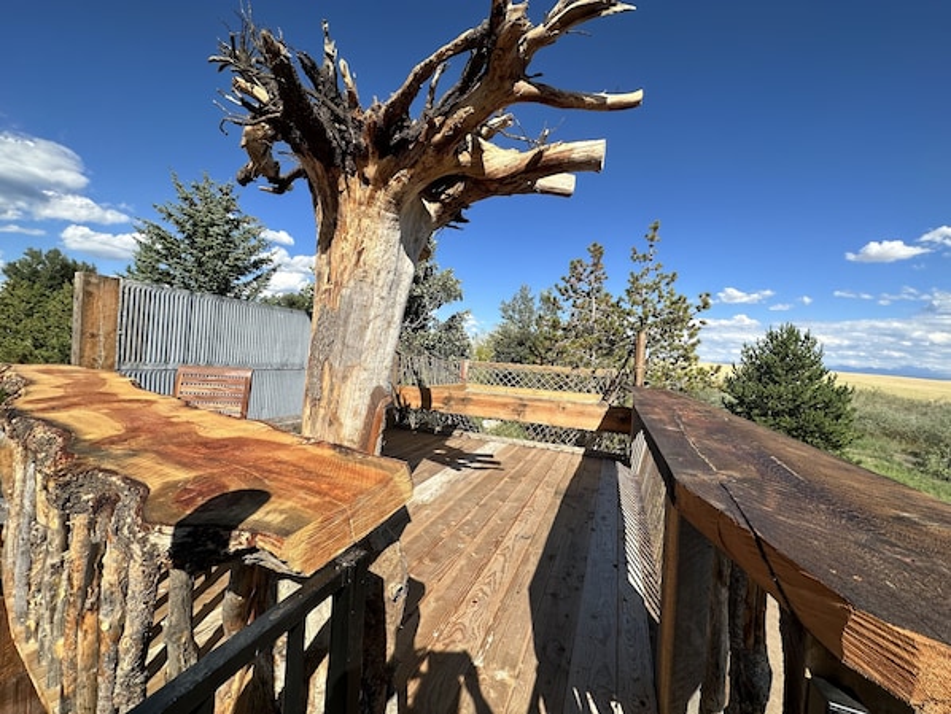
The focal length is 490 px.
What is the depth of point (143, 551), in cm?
108.4
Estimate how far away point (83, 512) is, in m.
1.173
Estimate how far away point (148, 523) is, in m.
1.080
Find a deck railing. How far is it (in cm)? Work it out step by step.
Location: (295, 654)
Endpoints: (132, 711), (364, 597)
Size in pixels = √((364 - 132)² + (711 - 597)²) = 258 px
Physical size ≈ 55.0 cm
Distance = focal length · physical size / size in pixels = 490 · 55.0 / 258 = 104.5 cm
